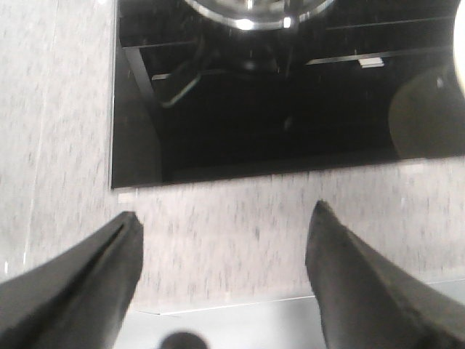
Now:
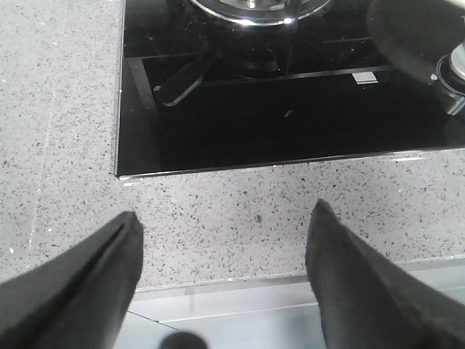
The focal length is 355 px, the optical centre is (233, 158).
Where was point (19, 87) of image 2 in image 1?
[9, 94]
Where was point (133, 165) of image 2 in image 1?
[127, 178]
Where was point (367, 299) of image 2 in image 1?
on the gripper
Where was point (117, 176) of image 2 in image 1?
[111, 188]
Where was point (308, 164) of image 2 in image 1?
[307, 174]
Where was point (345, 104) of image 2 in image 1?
[346, 109]
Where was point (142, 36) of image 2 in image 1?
[135, 37]
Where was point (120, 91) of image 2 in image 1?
[113, 97]
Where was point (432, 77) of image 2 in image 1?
[436, 79]
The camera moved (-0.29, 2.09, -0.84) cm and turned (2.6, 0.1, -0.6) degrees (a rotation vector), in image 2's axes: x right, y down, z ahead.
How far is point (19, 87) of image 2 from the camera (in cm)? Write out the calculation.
In image 1: (9, 94)
Lens distortion: small
Without the rotation = (9, 94) rotated by (-2.6, -0.1, 0.6) degrees = (10, 108)
Shift in y = 108 − 87 = 21 px
Pixels from centre = 108 − 158 = -50 px
Depth = (focal length × move down − pixels from centre × move ahead) / shift = (355 × 2.09 − (-50) × (-0.84)) / 21 = (741.95 − 42) / 21 = 699.95 / 21 = 33.3 cm
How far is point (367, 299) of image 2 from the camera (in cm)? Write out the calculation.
In image 1: it moves with the camera, so can't triangulate
Depth ≈ 8.1 cm
